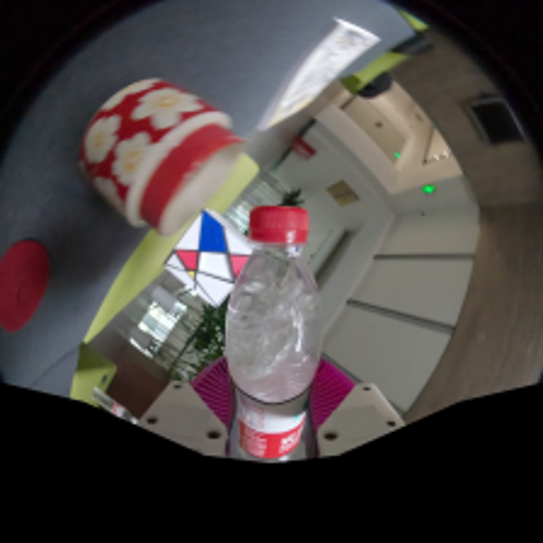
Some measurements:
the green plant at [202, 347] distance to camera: 338.4 cm
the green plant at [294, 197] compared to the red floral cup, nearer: The red floral cup
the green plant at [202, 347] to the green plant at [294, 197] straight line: 481.0 cm
